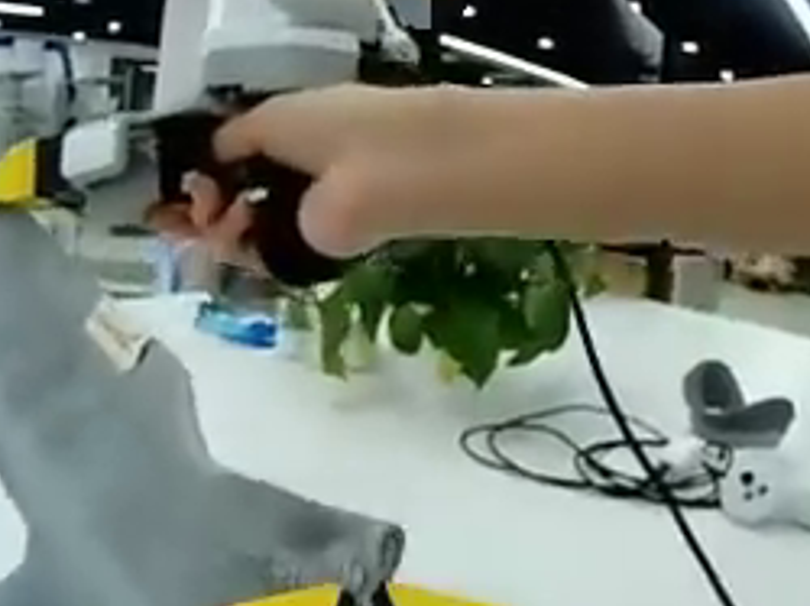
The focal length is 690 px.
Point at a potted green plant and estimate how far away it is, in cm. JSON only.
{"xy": [474, 299], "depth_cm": 77.9}
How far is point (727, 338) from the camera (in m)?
1.477
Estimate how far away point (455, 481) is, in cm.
66.3
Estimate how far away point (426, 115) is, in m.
0.229
